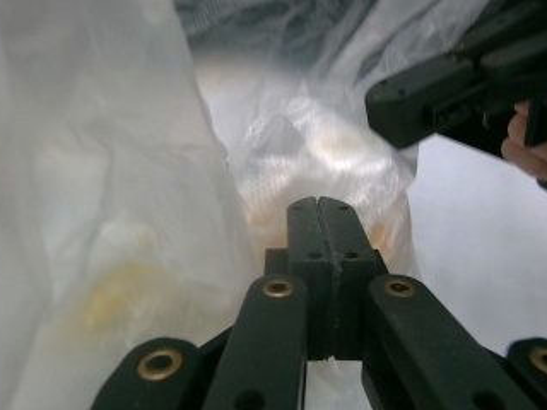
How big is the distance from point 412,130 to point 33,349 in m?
0.243

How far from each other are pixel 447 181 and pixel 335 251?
352mm

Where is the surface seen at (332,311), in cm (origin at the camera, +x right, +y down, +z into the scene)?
(1.3, 2.3, 7.9)

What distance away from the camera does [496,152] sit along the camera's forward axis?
1.462 ft

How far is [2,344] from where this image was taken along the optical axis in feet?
0.727

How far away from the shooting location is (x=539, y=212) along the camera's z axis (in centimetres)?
37.1

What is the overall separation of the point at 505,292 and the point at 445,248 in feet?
0.183

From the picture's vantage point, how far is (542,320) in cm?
27.6

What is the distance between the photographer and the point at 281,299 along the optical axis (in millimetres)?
67

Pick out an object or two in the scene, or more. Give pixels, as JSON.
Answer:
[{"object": "bottle", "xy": [330, 161]}]

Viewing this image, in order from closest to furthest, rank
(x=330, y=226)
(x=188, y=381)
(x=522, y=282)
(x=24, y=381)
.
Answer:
(x=188, y=381)
(x=330, y=226)
(x=24, y=381)
(x=522, y=282)

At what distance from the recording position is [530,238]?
1.119ft

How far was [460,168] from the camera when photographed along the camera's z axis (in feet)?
1.344

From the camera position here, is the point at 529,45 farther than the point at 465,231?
No

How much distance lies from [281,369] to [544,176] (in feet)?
0.630

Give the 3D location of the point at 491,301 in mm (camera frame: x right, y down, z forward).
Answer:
(170, 75, 283)

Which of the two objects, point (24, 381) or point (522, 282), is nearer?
point (24, 381)

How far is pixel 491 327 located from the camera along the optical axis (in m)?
0.266
